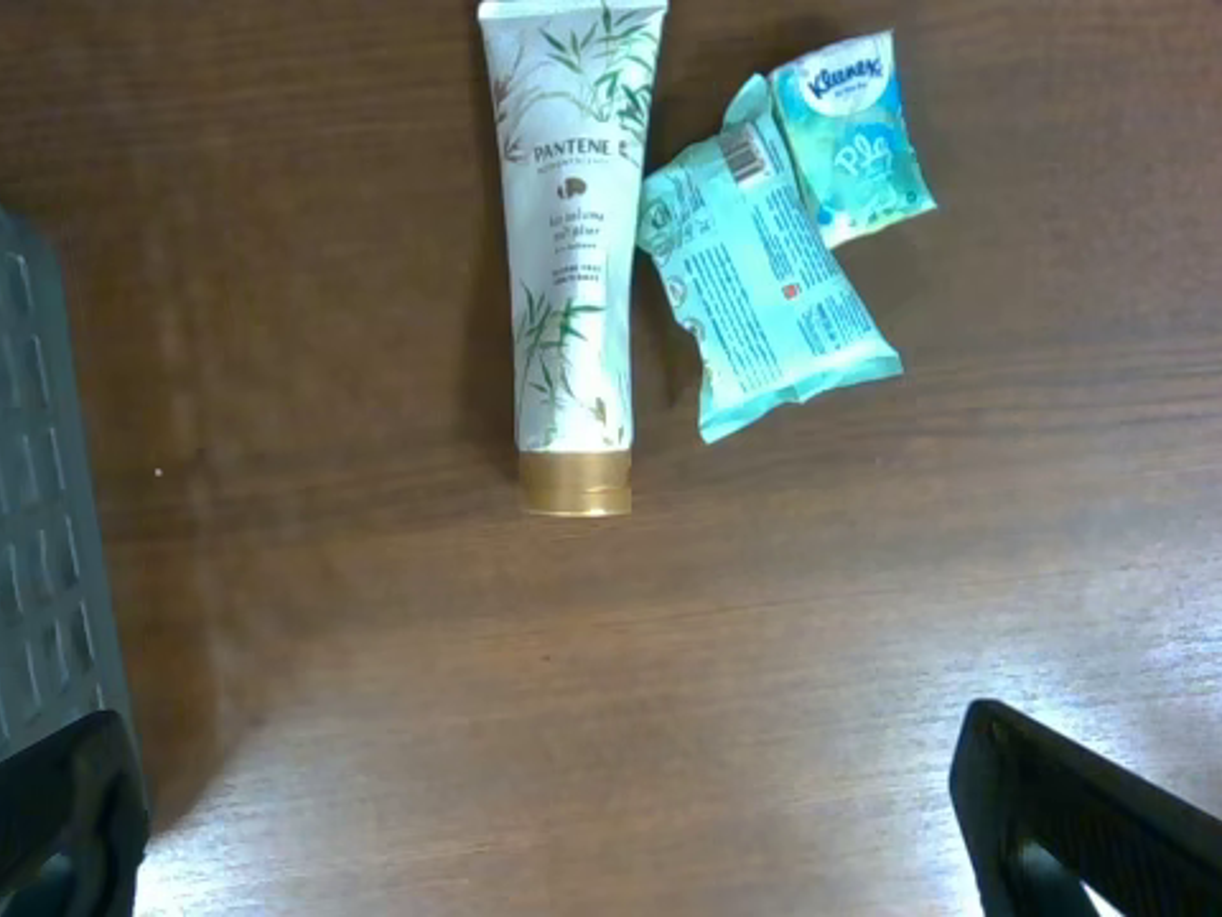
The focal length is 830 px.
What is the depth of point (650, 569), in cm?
38.5
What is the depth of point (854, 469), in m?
0.378
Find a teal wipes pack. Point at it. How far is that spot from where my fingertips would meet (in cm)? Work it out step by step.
Where the fingertips would meet: at (543, 752), depth ≈ 9.5 cm
Teal wipes pack: at (767, 306), depth ≈ 32.7 cm
Ahead = object depth - fingertip depth = 32.7 - 9.5 = 23.2 cm
Right of the fingertips ≈ 8.6 cm
Down from the fingertips ≈ -9.4 cm
Total distance = sqrt(ahead^2 + right^2 + down^2) = sqrt(23.2^2 + 8.6^2 + (-9.4)^2) = 26.5 cm
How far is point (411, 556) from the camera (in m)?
0.384
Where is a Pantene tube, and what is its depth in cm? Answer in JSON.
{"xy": [576, 47], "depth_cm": 32.7}
